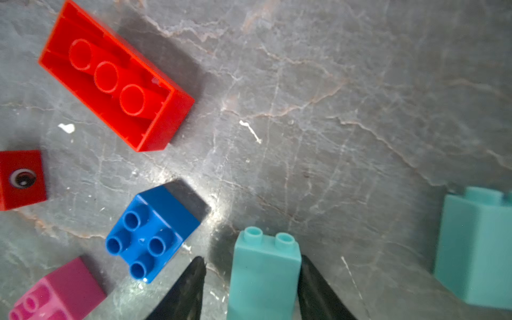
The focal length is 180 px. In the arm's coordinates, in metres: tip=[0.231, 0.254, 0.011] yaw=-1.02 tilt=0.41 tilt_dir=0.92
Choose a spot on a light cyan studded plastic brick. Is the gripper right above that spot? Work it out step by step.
Light cyan studded plastic brick: at (264, 279)
Spot straight below the gripper: (252, 261)
Gap right in the picture ≈ 0.008 m
Gap up in the picture ≈ 0.000 m
Picture right, in the arm's axes = (cos(yaw), sin(yaw)) = (cos(-1.02), sin(-1.02)) = (0.523, -0.852)
Picture up, in the arm's axes = (-sin(yaw), cos(yaw)) = (0.852, 0.523)
Move = gap right × picture right + gap up × picture up = 0.008 × (0.523, -0.852) + 0.000 × (0.852, 0.523) = (0.004, -0.007) m
New position = tip + move = (0.231, 0.254) + (0.004, -0.007) = (0.235, 0.247) m
Length of the move = √(0.004² + (-0.007)²) = 0.008 m
Lined up (within 0.02 m)? 0.008 < 0.02, so yes
